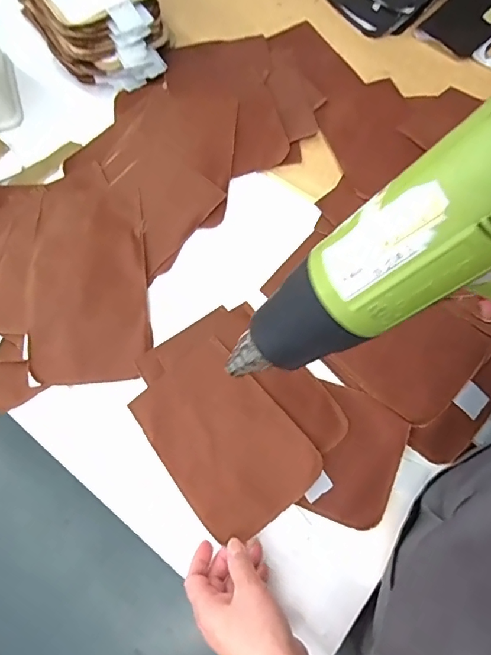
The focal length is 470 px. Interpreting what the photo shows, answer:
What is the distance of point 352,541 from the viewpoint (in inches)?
18.53

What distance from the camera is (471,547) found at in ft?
0.903

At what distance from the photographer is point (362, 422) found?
499mm

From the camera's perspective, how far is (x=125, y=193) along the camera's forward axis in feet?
1.946

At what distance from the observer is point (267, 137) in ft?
2.041

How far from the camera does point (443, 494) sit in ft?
1.327

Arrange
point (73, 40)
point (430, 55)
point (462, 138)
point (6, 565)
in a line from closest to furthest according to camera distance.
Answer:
1. point (462, 138)
2. point (73, 40)
3. point (430, 55)
4. point (6, 565)

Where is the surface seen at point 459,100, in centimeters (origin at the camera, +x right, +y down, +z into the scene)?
(29.0, -30.8, 64.6)

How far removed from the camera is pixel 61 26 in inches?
23.67

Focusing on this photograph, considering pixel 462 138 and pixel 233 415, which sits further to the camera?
pixel 233 415

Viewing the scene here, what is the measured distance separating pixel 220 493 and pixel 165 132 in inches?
17.75

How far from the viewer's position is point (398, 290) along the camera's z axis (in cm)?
25.6

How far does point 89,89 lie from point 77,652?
73.63 inches

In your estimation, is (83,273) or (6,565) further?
(6,565)

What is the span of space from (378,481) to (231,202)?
0.379 m

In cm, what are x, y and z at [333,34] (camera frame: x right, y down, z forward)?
(13.0, -43.6, 70.0)

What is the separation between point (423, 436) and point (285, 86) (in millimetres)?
493

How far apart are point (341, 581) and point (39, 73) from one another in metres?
0.784

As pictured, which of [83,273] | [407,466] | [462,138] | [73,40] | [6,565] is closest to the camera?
[462,138]

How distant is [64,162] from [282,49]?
1.171ft

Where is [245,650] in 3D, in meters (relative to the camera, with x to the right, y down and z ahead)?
(0.000, 0.240, 0.346)

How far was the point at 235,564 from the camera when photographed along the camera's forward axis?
408 millimetres

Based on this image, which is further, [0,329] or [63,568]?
[63,568]
